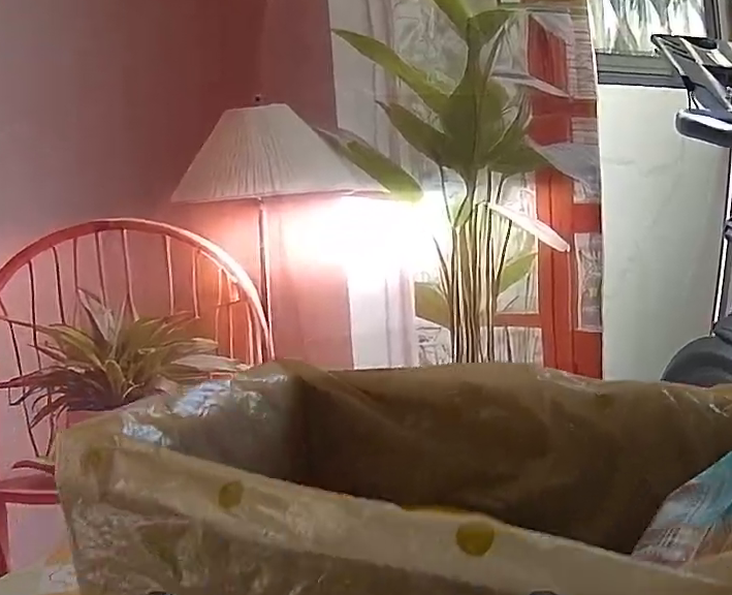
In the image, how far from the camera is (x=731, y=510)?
0.246 metres

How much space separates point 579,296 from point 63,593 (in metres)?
0.821

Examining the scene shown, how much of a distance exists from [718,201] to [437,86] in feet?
2.632

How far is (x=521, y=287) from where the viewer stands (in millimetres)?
1097

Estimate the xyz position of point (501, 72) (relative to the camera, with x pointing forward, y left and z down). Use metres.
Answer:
(1.042, -0.188, -0.319)

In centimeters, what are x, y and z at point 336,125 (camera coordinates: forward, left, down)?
(100.1, 3.8, -22.8)

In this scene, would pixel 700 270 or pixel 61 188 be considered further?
pixel 700 270

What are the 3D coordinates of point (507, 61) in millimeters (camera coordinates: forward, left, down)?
(1041, -198, -336)

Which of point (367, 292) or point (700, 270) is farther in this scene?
point (700, 270)

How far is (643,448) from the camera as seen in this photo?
36.4 cm

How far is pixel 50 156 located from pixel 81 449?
715 millimetres

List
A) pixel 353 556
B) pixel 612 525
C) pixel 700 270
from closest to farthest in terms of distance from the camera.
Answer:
1. pixel 353 556
2. pixel 612 525
3. pixel 700 270

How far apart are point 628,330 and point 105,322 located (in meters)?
0.999

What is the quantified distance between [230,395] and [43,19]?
2.359ft

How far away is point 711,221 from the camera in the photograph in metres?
1.503

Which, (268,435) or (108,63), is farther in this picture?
(108,63)

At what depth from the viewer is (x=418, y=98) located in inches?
40.25

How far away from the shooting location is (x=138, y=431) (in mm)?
355

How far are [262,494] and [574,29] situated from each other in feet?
3.252

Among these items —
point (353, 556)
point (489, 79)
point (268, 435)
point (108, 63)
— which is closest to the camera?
point (353, 556)

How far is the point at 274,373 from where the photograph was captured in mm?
463

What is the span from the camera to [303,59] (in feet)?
3.206

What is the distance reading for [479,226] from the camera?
1069 millimetres
